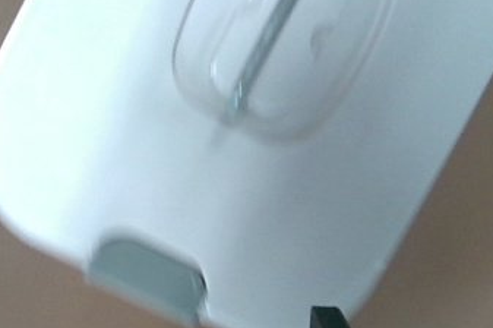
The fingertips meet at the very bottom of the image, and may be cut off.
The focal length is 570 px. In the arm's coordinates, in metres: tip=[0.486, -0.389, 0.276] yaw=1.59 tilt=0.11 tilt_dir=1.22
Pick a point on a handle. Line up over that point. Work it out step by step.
Handle: pixel (283, 13)
Where the gripper would land: (134, 189)
Offset right in the image ≈ 0.082 m
Offset up in the image ≈ 0.090 m
Image right, in the arm's axes = (cos(yaw), sin(yaw)) = (cos(1.59), sin(1.59)) = (-0.019, 1.000)
Image up, in the arm's axes = (-sin(yaw), cos(yaw)) = (-1.000, -0.019)
Move = offset right * image right + offset up * image up = 0.082 * (-0.019, 1.000) + 0.090 * (-1.000, -0.019) = (-0.092, 0.080) m
New position = tip + move = (0.486, -0.389) + (-0.092, 0.080) = (0.394, -0.309) m
Distance to move = sqrt((-0.092)^2 + 0.080^2) = 0.122 m
Lined up before the move (within 0.02 m)? 0.122 >= 0.02, so no
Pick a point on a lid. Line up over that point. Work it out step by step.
Lid: pixel (147, 84)
Where the gripper would land: (134, 189)
Offset right in the image ≈ 0.009 m
Offset up in the image ≈ 0.055 m
Image right, in the arm's axes = (cos(yaw), sin(yaw)) = (cos(1.59), sin(1.59)) = (-0.019, 1.000)
Image up, in the arm's axes = (-sin(yaw), cos(yaw)) = (-1.000, -0.019)
Move = offset right * image right + offset up * image up = 0.009 * (-0.019, 1.000) + 0.055 * (-1.000, -0.019) = (-0.055, 0.008) m
New position = tip + move = (0.486, -0.389) + (-0.055, 0.008) = (0.431, -0.381) m
Distance to move = sqrt((-0.055)^2 + 0.008^2) = 0.056 m
Lined up before the move (within 0.02 m)? 0.056 >= 0.02, so no
